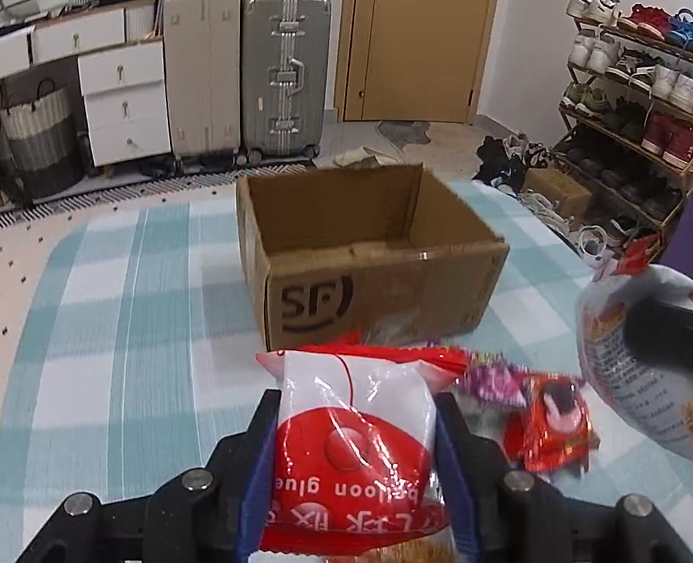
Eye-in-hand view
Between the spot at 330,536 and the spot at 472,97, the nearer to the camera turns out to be the spot at 330,536.
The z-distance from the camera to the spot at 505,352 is 410mm.
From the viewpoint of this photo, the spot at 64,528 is 54mm away.
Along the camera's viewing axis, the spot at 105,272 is 470mm out.
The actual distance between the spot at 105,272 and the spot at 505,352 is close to 496mm.
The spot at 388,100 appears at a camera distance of 2616mm.
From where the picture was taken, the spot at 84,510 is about 61mm away.
